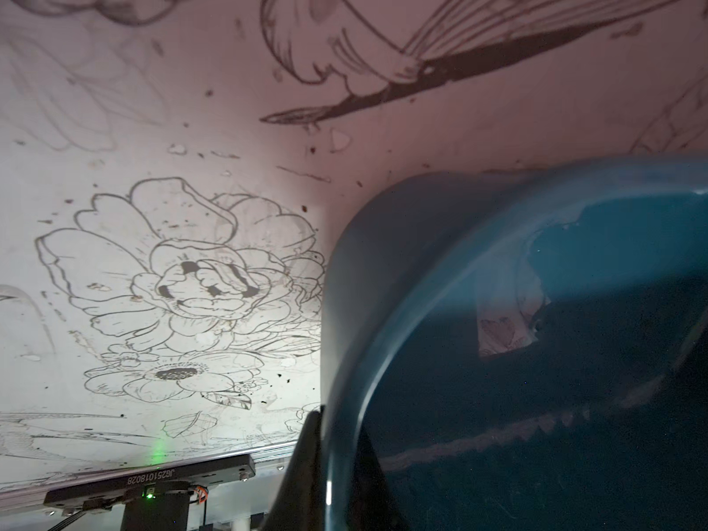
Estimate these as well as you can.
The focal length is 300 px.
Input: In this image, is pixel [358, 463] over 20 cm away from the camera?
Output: No
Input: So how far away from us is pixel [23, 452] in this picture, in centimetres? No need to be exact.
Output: 21 cm.
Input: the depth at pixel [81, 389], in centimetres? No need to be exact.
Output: I'd say 17 cm.
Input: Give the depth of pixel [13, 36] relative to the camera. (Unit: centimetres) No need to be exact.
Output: It's roughly 6 cm from the lens.
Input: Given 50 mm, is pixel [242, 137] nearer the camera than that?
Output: No
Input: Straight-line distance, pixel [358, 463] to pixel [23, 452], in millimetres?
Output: 306 mm
